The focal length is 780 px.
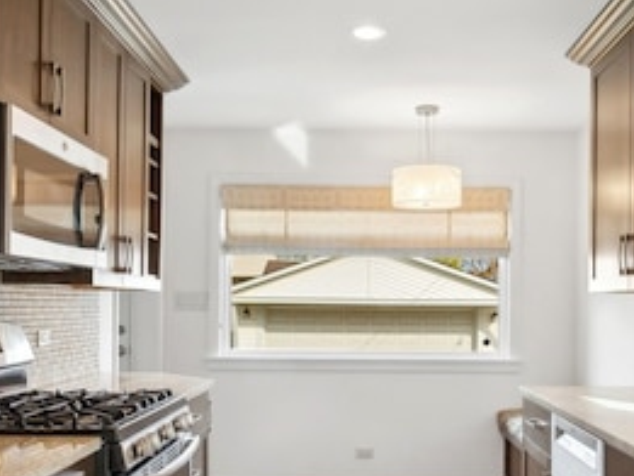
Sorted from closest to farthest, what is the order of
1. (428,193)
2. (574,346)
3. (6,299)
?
(6,299) < (428,193) < (574,346)

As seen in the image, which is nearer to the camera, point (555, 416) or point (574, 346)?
point (555, 416)

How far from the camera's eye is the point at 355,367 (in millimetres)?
5226

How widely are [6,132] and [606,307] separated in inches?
144

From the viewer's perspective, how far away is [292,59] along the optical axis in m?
4.02

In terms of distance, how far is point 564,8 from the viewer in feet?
10.6

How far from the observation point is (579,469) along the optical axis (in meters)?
2.44

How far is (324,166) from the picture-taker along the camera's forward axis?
5.39m

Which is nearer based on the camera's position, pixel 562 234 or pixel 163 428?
pixel 163 428

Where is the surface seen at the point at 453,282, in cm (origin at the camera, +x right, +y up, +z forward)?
(97, -33, 544)

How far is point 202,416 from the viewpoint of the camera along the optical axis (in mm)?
3633

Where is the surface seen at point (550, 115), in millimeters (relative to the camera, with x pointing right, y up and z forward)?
(1465, 754, 4867)

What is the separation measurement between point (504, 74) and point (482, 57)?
292mm

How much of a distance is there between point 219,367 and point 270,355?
0.36 metres

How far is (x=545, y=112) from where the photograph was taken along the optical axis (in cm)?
481

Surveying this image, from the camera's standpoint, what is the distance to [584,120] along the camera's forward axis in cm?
496

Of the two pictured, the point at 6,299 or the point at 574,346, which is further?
the point at 574,346

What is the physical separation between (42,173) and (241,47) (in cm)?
175

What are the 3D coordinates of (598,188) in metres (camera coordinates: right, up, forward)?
(1.23, 0.21, 3.34)

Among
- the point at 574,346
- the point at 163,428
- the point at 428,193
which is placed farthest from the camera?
the point at 574,346

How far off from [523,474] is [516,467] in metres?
1.44

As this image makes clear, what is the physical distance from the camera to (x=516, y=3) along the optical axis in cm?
319

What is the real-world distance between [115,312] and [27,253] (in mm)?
2089
